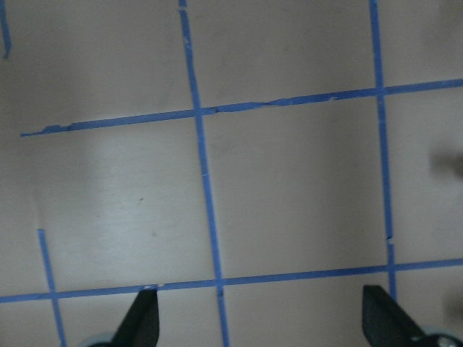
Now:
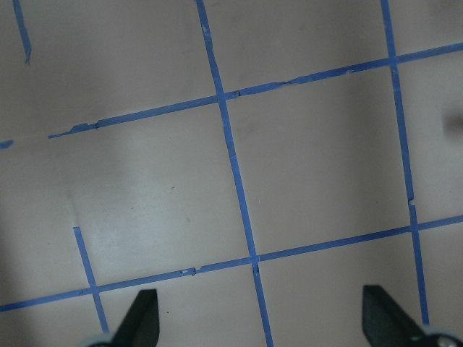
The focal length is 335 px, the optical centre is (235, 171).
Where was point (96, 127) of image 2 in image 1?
[68, 130]
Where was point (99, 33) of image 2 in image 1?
[80, 36]
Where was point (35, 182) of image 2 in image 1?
[4, 180]
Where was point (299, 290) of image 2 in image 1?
[262, 320]
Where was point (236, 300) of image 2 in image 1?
[197, 322]
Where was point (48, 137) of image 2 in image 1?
[21, 136]
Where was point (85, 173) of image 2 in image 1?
[54, 175]
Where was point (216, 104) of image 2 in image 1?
[192, 118]
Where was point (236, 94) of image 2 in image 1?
[213, 110]
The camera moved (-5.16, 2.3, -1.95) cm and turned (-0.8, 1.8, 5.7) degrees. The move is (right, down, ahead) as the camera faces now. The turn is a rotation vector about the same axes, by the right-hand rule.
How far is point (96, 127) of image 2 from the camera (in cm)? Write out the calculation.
In image 1: (68, 130)
Lens distortion: small
Without the rotation = (68, 130) rotated by (0.8, -1.8, -5.7) degrees = (51, 142)
Disparity in x = 51 − 96 = -45 px
Pixels from centre = 51 − 235 = -184 px
Depth = (focal length × move right − pixels from centre × move ahead) / disparity = (335 × (-5.16) − (-184) × (-1.95)) / (-45) = (-1728.6 − 358.8) / (-45) = -2087.4 / (-45) = 46.4 cm
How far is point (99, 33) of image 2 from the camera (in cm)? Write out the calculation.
In image 1: (80, 36)
Lens distortion: small
Without the rotation = (80, 36) rotated by (0.8, -1.8, -5.7) degrees = (53, 45)
Disparity in x = 53 − 99 = -46 px
Pixels from centre = 53 − 235 = -182 px
Depth = (focal length × move right − pixels from centre × move ahead) / disparity = (335 × (-5.16) − (-182) × (-1.95)) / (-46) = (-1728.6 − 354.9) / (-46) = -2083.5 / (-46) = 45.3 cm
